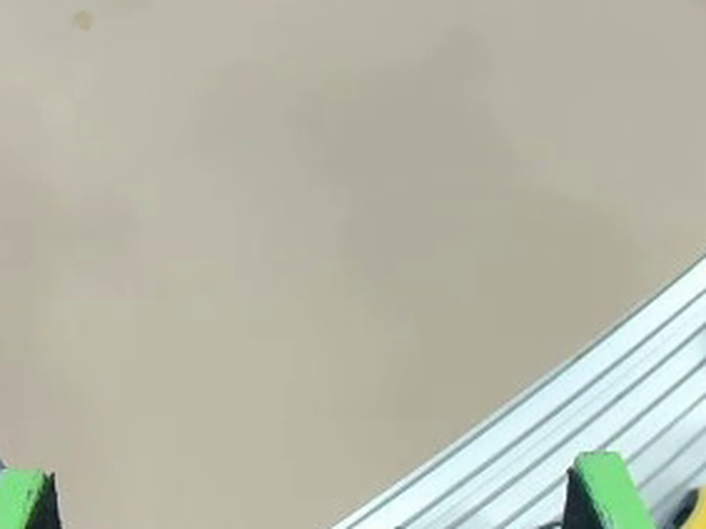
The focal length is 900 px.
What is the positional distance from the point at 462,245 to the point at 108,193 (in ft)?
1.02

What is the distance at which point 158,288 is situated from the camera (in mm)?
745

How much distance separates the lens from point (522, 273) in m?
0.79

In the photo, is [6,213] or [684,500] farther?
[684,500]

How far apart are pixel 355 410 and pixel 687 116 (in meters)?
0.43

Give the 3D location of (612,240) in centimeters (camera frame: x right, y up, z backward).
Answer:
(23.7, 2.1, -80.5)

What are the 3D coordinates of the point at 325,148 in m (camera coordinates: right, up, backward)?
(-0.024, 0.101, -0.789)

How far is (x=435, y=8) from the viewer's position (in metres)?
0.83

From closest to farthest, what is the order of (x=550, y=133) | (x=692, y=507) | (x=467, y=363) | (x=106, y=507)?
(x=106, y=507) < (x=467, y=363) < (x=550, y=133) < (x=692, y=507)

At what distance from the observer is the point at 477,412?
2.477ft

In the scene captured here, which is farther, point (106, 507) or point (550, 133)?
point (550, 133)

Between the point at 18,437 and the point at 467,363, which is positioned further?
the point at 467,363

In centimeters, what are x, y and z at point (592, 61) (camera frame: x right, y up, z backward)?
(23.3, 19.5, -84.3)

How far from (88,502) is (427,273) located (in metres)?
0.34

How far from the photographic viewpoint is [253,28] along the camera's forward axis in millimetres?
805

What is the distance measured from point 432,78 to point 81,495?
478 millimetres

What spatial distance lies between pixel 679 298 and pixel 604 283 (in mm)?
206

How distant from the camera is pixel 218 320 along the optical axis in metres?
0.74

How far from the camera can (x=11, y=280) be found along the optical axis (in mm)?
730

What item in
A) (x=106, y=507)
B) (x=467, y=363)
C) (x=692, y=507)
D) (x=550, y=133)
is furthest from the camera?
(x=692, y=507)

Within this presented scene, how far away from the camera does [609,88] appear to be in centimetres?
84.0

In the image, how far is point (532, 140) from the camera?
0.82 m

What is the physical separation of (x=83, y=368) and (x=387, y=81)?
1.210 feet
